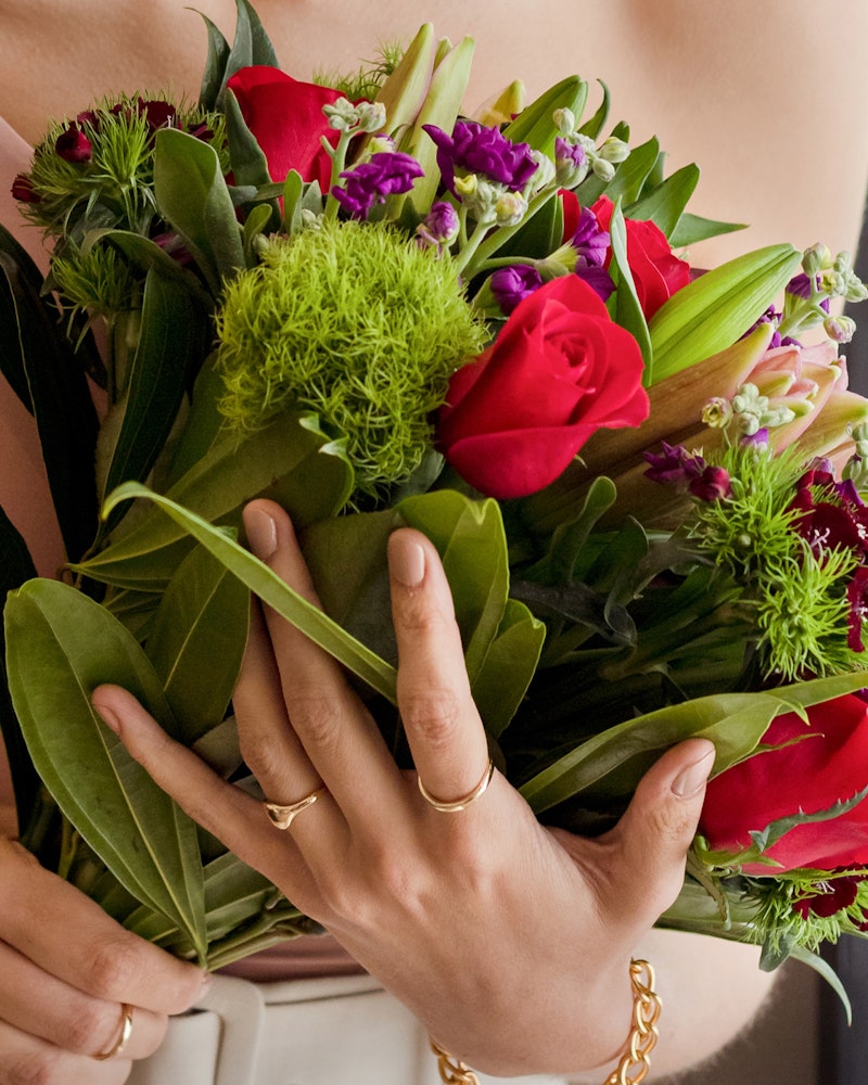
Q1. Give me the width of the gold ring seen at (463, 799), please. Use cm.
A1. Roughly 2.0cm.

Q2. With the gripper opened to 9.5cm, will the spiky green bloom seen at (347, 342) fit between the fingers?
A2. Yes

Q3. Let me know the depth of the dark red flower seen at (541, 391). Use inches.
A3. The camera is 16.1in from the dark red flower seen at (541, 391).

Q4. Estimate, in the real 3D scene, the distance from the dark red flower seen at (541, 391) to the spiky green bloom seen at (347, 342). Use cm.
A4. Roughly 5.4cm in a straight line.

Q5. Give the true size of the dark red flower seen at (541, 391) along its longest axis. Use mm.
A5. Somewhere around 58mm.

